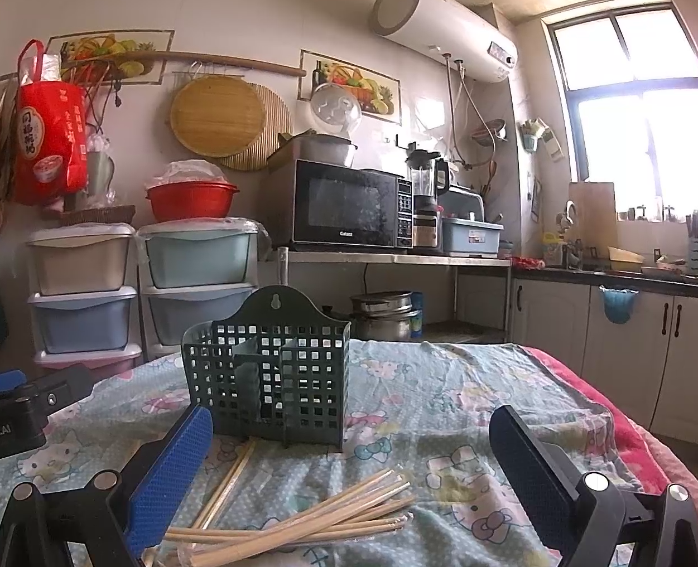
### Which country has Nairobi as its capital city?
Kenya

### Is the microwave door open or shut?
Shut

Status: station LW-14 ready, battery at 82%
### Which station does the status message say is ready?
LW-14

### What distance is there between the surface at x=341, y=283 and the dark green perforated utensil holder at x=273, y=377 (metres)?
1.149

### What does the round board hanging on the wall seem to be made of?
It seems to be made of wood.

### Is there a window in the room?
Yes, there is a tall window on the right.

